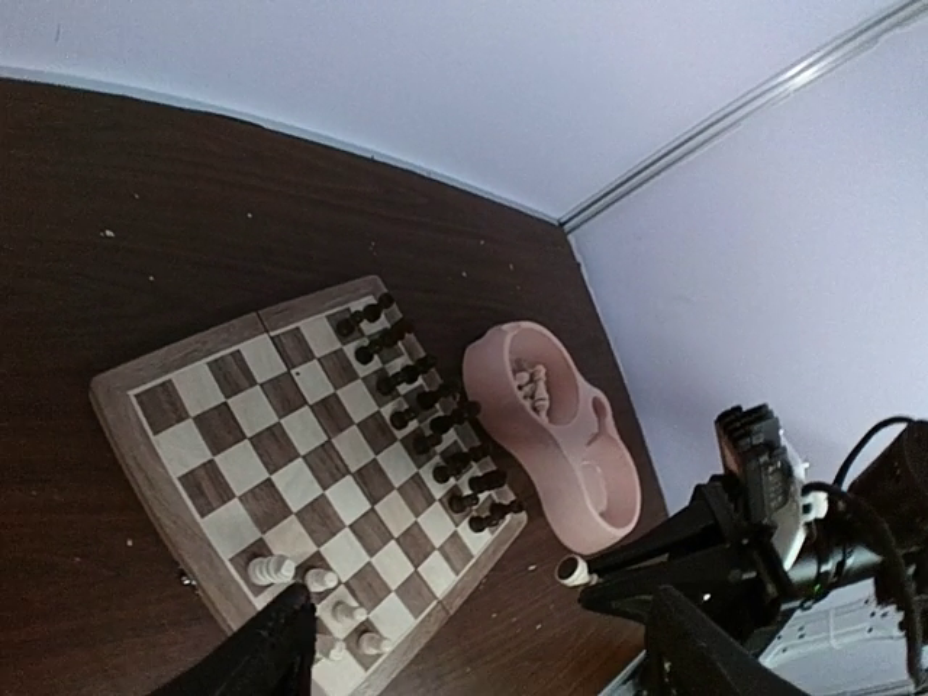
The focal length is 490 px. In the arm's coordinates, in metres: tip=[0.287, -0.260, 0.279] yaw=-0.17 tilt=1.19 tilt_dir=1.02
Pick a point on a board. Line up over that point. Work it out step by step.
Board: at (258, 448)
Going straight down, the gripper lands at: (199, 616)
Error right in the picture ≈ 0.012 m
Error up in the picture ≈ 0.121 m
Picture right, in the arm's axes = (cos(yaw), sin(yaw)) = (cos(-0.17), sin(-0.17)) = (0.986, -0.169)
Picture up, in the arm's axes = (-sin(yaw), cos(yaw)) = (0.169, 0.986)
Move = error right × picture right + error up × picture up = 0.012 × (0.986, -0.169) + 0.121 × (0.169, 0.986) = (0.032, 0.117) m
New position = tip + move = (0.287, -0.260) + (0.032, 0.117) = (0.319, -0.143) m
Distance to move = √(0.032² + 0.117²) = 0.121 m
Lined up already (within 0.02 m)? 0.121 ≥ 0.02, so no
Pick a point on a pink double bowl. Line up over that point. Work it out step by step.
Pink double bowl: at (574, 457)
Going straight down, the gripper lands at: (199, 616)
Error right in the picture ≈ 0.336 m
Error up in the picture ≈ 0.211 m
Picture right, in the arm's axes = (cos(yaw), sin(yaw)) = (cos(-0.17), sin(-0.17)) = (0.986, -0.169)
Picture up, in the arm's axes = (-sin(yaw), cos(yaw)) = (0.169, 0.986)
Move = error right × picture right + error up × picture up = 0.336 × (0.986, -0.169) + 0.211 × (0.169, 0.986) = (0.367, 0.151) m
New position = tip + move = (0.287, -0.260) + (0.367, 0.151) = (0.654, -0.109) m
Distance to move = √(0.367² + 0.151²) = 0.397 m
Lined up already (within 0.02 m)? 0.397 ≥ 0.02, so no
